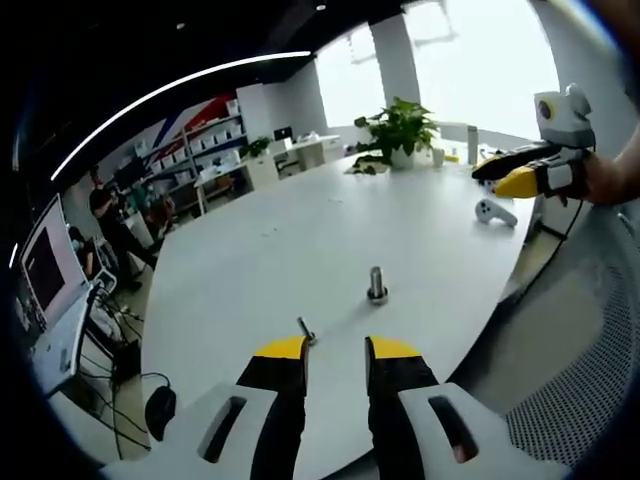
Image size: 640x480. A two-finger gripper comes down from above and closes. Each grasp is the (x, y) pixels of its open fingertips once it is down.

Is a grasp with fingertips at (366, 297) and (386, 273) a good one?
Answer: Yes

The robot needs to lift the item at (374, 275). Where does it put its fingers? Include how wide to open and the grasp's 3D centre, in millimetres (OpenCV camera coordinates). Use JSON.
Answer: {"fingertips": [[360, 285], [392, 281]], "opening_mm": 52, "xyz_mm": [69, 64, 332]}

